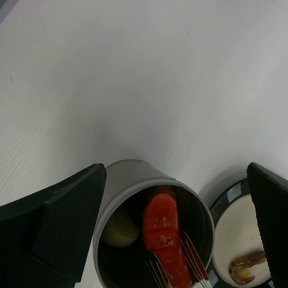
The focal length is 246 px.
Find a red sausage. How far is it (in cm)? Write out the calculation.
Location: (163, 228)
Edges: (145, 246), (180, 239)
Apparent size = sqrt((180 - 145)^2 + (246 - 239)^2) = 36 px
Real size ≈ 2.7 cm
Distance from the camera = focal length * real size / apparent size = 246 * 2.7 / 36 = 18.5 cm
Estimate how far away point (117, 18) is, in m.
0.331
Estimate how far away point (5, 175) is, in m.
0.295
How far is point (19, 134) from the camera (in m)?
0.298
